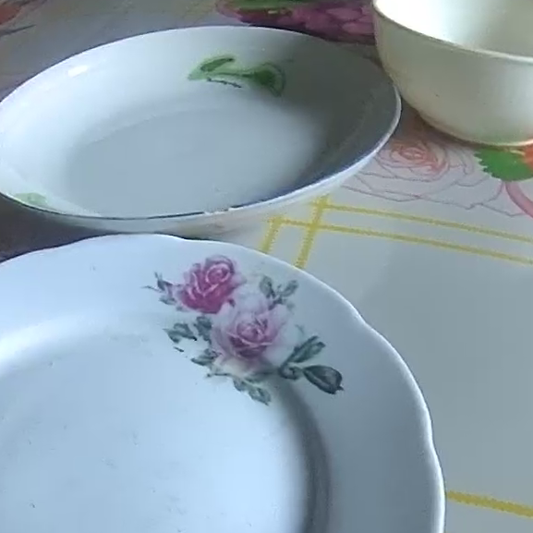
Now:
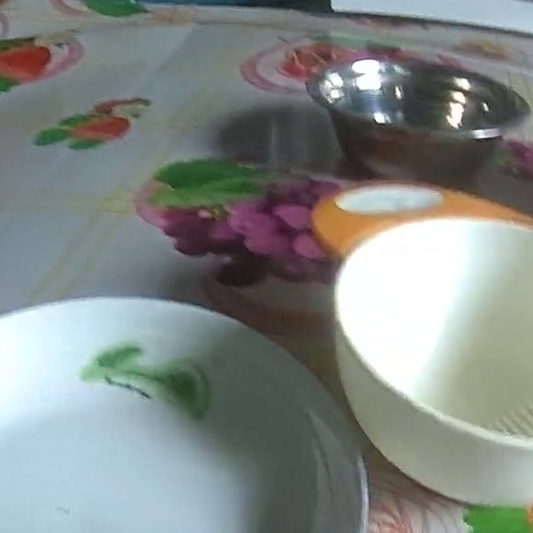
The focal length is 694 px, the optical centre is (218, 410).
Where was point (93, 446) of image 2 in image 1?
[199, 111]
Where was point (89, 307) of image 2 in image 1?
[189, 33]
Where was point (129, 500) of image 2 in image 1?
[228, 134]
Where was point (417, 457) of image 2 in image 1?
[433, 87]
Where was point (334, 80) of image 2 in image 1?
out of view
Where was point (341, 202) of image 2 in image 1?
out of view
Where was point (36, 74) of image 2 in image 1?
out of view
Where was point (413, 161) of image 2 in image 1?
out of view
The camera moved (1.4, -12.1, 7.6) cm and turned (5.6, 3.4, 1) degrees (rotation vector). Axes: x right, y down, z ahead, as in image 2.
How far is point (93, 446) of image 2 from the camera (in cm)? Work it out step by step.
In image 1: (199, 111)
Lens distortion: too large to triangulate
Estimated depth: about 23.6 cm
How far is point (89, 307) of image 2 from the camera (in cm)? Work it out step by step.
In image 1: (189, 33)
Lens distortion: too large to triangulate
Estimated depth: about 25.3 cm
